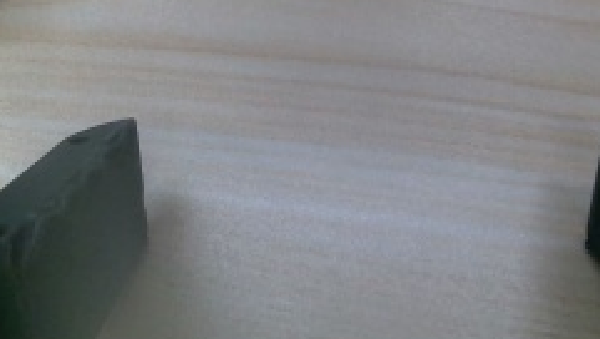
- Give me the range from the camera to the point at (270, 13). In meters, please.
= 0.125
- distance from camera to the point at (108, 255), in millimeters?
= 79
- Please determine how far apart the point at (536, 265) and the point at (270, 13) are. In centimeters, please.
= 7.9
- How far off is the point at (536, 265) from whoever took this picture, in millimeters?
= 102
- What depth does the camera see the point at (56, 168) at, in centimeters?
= 7.3
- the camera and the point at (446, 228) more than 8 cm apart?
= yes
